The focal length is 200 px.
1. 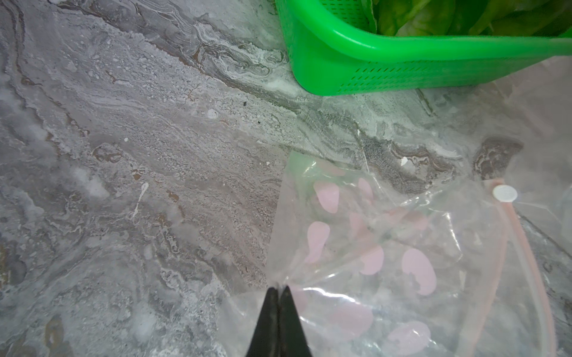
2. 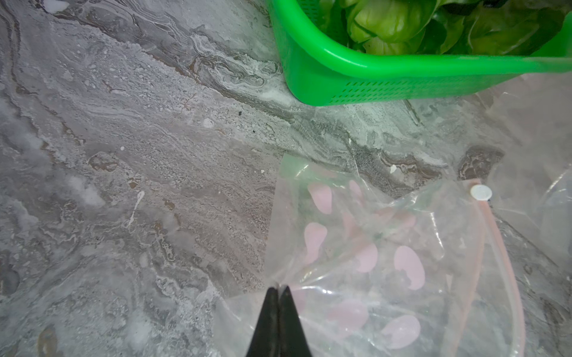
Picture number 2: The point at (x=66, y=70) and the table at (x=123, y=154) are 9.2 centimeters apart.
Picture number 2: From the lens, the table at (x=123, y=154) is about 17.4 centimeters away.
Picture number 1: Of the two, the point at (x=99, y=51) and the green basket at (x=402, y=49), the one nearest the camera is the green basket at (x=402, y=49).
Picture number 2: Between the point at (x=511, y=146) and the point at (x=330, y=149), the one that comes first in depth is the point at (x=330, y=149).
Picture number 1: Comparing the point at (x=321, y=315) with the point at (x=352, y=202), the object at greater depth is the point at (x=352, y=202).
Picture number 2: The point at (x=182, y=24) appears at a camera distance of 21.7 centimeters.
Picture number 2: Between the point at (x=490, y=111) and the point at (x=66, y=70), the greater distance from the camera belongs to the point at (x=490, y=111).
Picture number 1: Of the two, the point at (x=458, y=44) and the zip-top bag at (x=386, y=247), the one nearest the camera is the point at (x=458, y=44).
